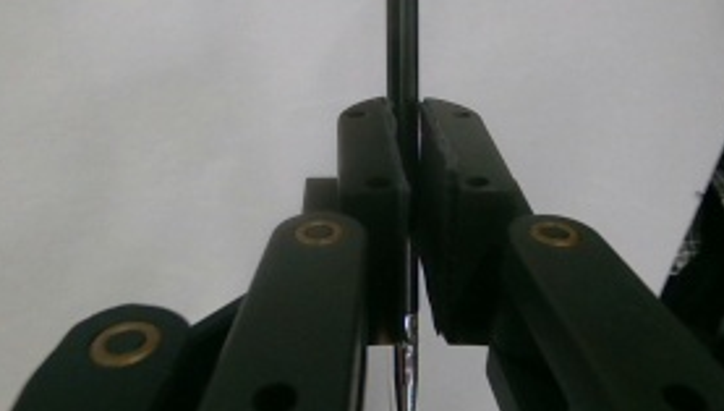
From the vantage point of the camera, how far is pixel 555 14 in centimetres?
21.2

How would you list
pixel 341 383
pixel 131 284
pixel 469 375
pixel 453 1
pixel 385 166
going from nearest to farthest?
pixel 341 383 < pixel 385 166 < pixel 131 284 < pixel 469 375 < pixel 453 1

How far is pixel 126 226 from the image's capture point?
0.502 ft

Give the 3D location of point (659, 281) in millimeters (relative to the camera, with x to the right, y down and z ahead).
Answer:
(109, 28, 204)

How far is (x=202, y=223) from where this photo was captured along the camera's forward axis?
15.9 cm

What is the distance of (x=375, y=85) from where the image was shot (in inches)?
7.24

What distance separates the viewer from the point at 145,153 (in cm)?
15.8

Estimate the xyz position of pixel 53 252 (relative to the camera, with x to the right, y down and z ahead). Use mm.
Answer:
(-79, 12, 147)

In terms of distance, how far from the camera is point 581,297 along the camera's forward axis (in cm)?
6.6

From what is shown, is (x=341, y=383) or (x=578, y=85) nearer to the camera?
(x=341, y=383)

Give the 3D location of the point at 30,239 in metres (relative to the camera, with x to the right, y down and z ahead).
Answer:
(-0.085, 0.009, 0.146)

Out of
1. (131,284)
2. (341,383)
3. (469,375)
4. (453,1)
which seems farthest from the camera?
(453,1)

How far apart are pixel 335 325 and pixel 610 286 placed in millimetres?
33

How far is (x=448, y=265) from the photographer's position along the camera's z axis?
8.6 cm

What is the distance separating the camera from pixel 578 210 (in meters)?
0.199

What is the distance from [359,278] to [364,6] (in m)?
0.140

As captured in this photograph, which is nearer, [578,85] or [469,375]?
[469,375]

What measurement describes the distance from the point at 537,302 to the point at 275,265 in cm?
3.2

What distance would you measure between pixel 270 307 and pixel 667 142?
0.204 meters

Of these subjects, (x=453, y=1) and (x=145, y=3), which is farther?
(x=453, y=1)

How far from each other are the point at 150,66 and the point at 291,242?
110mm

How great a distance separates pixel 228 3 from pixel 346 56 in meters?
0.039

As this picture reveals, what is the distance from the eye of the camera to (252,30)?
0.174 meters
